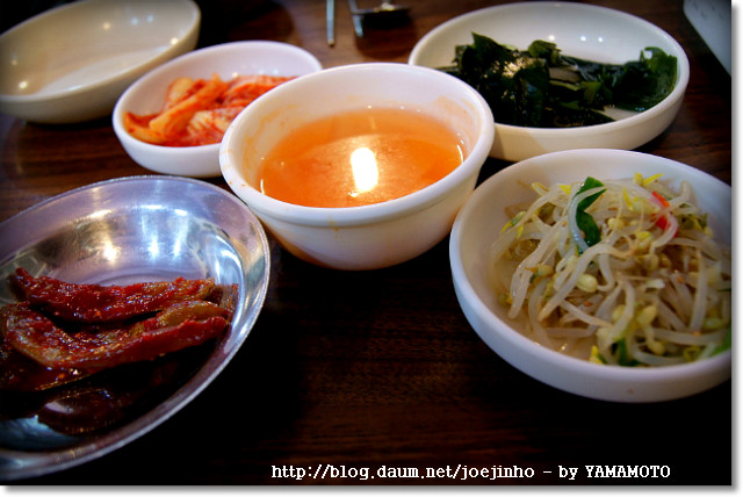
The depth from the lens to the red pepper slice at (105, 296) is 24.9 cm.
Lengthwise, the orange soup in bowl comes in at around 8.6 cm.
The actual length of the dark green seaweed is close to 11.0 cm.
